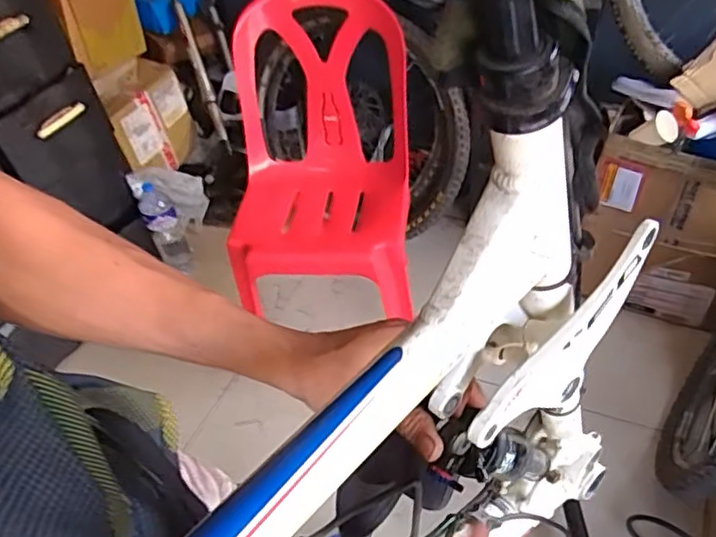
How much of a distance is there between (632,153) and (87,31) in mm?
1339

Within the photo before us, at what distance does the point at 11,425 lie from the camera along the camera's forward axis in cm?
33.8

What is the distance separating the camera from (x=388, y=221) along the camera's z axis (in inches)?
58.54

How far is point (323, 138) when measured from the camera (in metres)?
1.562

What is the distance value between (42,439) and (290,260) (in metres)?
1.013

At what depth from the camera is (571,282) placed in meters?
0.374

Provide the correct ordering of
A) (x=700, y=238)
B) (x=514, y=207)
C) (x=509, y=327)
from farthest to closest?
(x=700, y=238) > (x=509, y=327) > (x=514, y=207)

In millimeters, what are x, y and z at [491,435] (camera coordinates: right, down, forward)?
(87, 108, 384)

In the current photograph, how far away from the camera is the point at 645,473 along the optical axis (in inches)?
51.01

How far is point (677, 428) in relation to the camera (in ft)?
4.277

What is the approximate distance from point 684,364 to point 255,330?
1.424 m

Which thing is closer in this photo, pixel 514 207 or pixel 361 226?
pixel 514 207

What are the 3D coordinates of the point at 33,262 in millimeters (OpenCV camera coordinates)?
(-195, -1, 414)

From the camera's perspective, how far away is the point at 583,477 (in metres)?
0.567

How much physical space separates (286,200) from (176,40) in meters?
0.718

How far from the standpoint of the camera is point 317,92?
1512mm

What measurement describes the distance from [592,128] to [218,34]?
6.011 feet

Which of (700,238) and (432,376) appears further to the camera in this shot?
(700,238)

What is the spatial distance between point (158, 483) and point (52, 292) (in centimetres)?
19.4

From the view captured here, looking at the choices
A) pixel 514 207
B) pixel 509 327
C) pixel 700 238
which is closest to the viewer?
pixel 514 207

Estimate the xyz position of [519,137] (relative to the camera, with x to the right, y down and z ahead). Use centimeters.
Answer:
(7.5, -6.0, 28.4)

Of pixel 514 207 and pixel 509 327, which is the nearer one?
pixel 514 207

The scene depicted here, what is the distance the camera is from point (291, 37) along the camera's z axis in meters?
1.428
